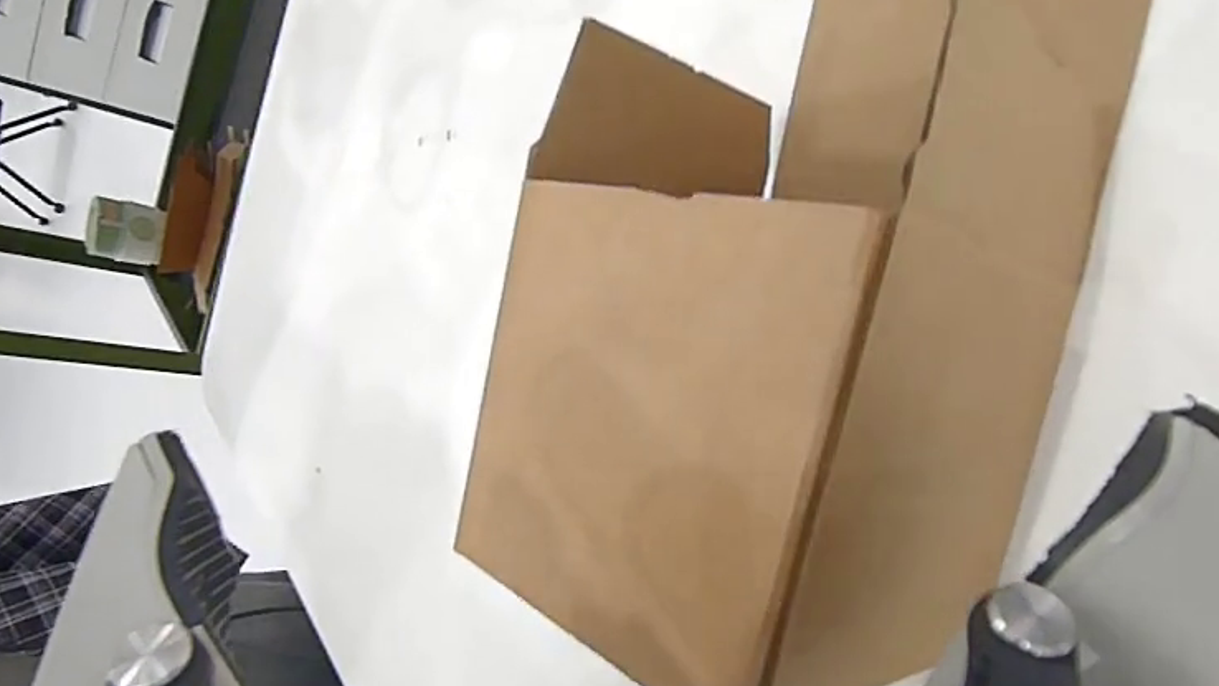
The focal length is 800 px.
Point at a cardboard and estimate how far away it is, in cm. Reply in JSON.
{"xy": [755, 450], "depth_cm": 13.0}
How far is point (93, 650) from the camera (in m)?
0.08
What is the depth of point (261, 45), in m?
0.97
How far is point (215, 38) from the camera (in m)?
1.01
